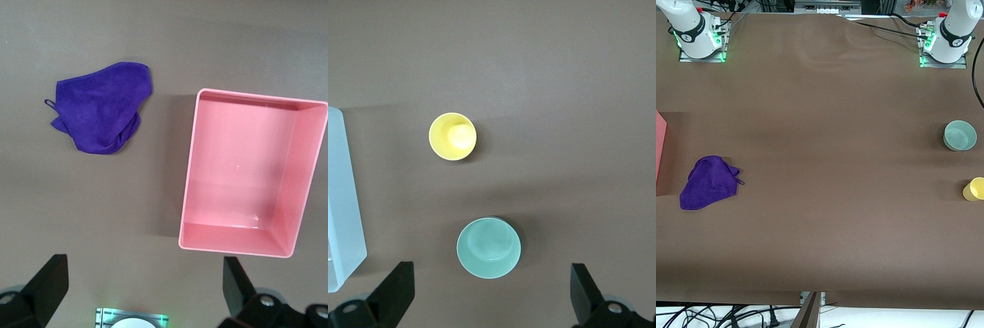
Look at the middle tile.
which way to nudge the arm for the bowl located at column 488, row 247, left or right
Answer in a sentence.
The bowl located at column 488, row 247 lies to the gripper's left.
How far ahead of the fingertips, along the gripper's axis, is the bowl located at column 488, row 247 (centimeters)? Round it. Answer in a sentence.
The along-axis distance from the fingertips to the bowl located at column 488, row 247 works out to 37 centimeters.
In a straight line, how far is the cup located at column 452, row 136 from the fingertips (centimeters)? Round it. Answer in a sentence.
The distance from the fingertips to the cup located at column 452, row 136 is 37 centimeters.
